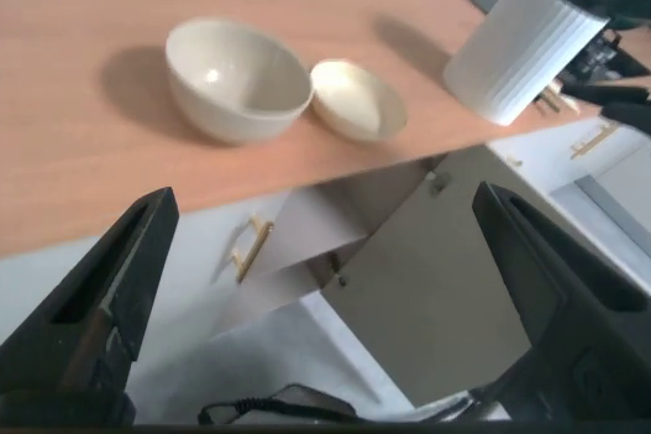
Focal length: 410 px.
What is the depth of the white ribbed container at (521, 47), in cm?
61.3
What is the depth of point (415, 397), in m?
1.015
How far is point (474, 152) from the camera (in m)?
0.674
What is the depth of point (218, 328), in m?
0.927
